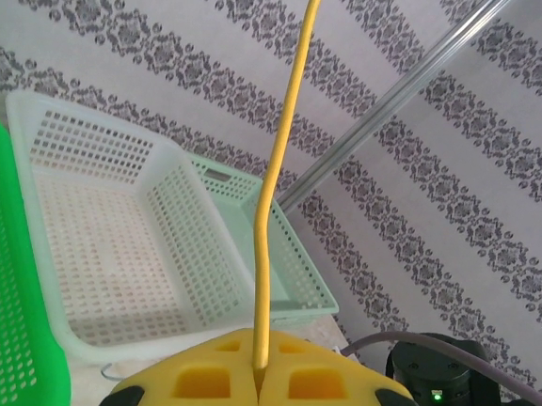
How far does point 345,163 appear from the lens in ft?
3.112

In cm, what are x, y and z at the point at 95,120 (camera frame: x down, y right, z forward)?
(-11.3, -24.1, 50.1)

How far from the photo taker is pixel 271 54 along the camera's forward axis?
66.2 cm

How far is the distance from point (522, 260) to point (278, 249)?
0.451m

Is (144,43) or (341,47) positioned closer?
(144,43)

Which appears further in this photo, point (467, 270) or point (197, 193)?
point (467, 270)

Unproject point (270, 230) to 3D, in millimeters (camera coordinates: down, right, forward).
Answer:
(59, -2, 789)

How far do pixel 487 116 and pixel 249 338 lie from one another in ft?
2.751

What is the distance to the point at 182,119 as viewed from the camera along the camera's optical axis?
677mm

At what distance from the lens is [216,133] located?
74.3 cm

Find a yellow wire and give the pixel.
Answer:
[277,173]

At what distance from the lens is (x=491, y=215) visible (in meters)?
0.727

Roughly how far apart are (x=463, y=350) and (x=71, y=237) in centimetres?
44.1

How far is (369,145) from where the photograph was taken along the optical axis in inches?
36.08

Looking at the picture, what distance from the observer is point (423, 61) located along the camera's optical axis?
2.770 feet

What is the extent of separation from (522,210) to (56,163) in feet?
2.595

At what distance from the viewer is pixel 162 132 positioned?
677 millimetres
